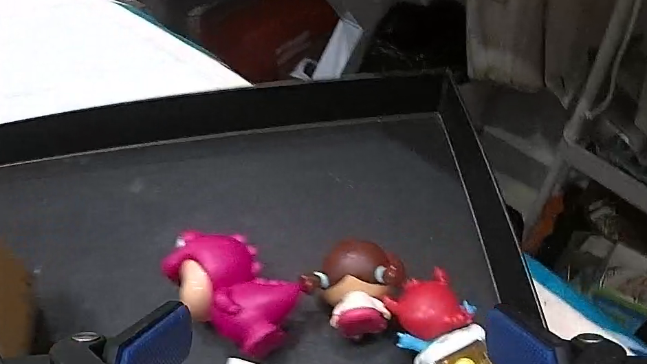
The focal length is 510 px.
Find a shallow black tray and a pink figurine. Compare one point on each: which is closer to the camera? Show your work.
Shallow black tray: pixel (301, 167), depth ≈ 28.7 cm
Pink figurine: pixel (217, 270), depth ≈ 21.2 cm
Comparison: 21.2 < 28.7
Closer to the camera: pink figurine
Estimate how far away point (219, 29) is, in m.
0.622
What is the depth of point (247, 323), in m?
0.202
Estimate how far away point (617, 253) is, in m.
0.503
